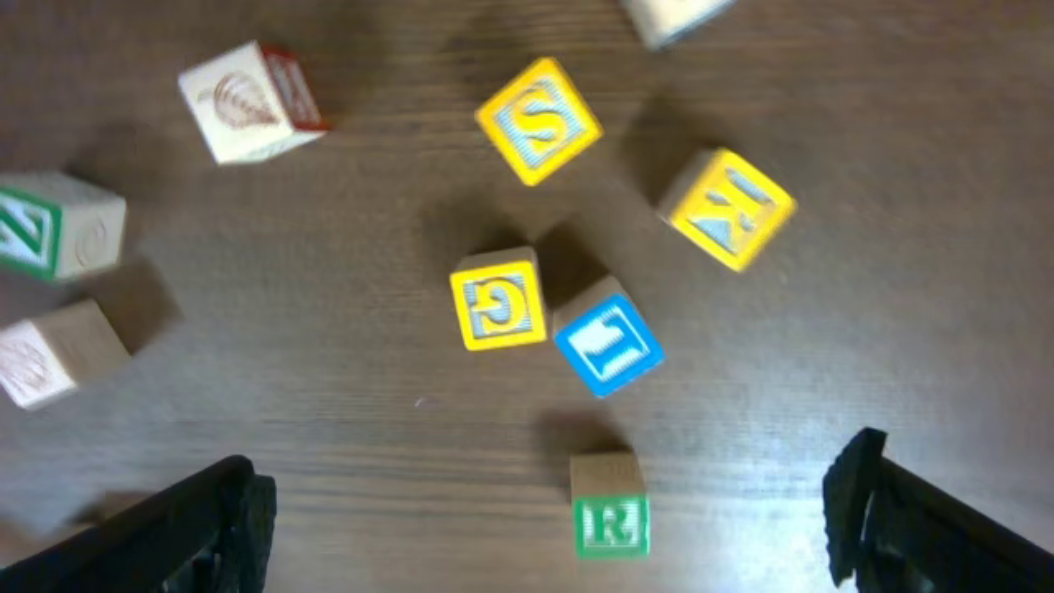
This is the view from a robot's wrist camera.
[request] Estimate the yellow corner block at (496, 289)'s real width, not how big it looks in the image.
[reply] 3.0 centimeters
